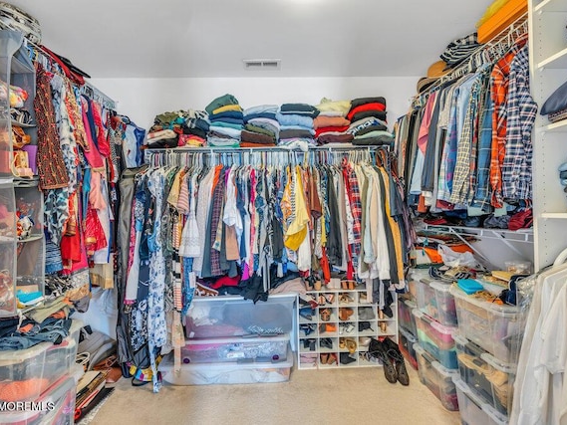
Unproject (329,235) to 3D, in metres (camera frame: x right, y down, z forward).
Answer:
(0.31, 0.16, 1.89)

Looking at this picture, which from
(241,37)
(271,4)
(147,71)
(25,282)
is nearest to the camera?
(25,282)

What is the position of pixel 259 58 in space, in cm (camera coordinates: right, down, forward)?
(-19, -119, 209)

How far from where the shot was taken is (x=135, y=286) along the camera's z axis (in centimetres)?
182

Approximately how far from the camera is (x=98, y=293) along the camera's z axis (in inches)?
82.8

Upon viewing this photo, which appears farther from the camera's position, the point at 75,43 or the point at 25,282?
the point at 75,43

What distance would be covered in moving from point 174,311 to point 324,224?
47.5 inches

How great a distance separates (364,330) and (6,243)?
2.29 meters

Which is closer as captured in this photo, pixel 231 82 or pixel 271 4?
pixel 271 4

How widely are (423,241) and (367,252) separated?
2.07 ft

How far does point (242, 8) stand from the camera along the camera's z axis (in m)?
1.57

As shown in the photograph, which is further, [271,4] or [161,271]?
[161,271]

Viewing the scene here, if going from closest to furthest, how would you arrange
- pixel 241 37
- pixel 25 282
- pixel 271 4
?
1. pixel 25 282
2. pixel 271 4
3. pixel 241 37

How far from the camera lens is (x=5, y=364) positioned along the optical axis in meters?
1.17

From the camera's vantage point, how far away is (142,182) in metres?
1.86

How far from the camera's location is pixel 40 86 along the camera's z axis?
1.32 meters

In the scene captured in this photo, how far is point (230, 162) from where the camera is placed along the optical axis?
216 centimetres

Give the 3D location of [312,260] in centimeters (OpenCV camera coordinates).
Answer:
(20, 34, 193)

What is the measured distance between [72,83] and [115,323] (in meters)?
1.92

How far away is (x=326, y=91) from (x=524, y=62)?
145 cm

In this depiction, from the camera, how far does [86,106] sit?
162 centimetres

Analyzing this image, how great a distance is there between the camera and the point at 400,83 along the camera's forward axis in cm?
248

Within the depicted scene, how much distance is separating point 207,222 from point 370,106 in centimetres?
155
